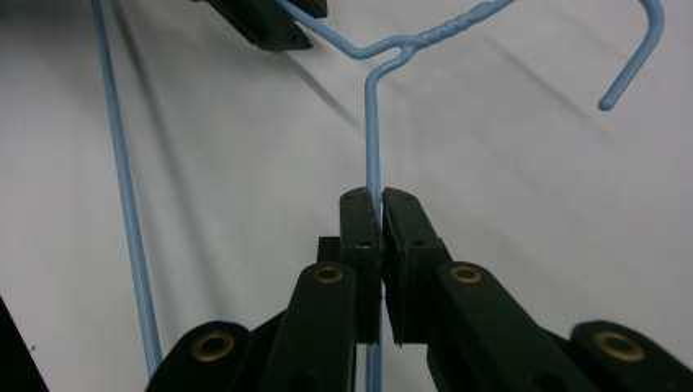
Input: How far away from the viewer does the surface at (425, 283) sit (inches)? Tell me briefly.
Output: The estimated depth of the surface at (425, 283) from the camera is 2.9 in.
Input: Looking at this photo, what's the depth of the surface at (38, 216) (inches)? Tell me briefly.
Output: The surface at (38, 216) has a depth from the camera of 5.7 in.
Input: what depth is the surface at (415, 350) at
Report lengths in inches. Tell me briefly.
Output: Along the camera's viewing axis, the surface at (415, 350) is 5.0 in out.
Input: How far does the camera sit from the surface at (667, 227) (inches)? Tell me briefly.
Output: In this image, the depth of the surface at (667, 227) is roughly 5.6 in.
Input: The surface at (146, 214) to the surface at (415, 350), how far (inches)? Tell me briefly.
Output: The straight-line distance between the surface at (146, 214) and the surface at (415, 350) is 4.7 in.
